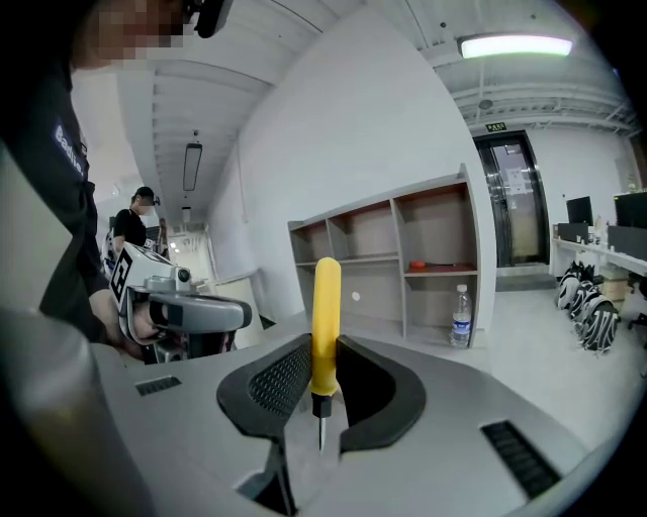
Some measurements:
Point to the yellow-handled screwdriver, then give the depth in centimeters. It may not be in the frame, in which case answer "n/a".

x=327, y=313, 10.4 cm

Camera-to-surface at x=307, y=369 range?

Approximately 9.5 cm.

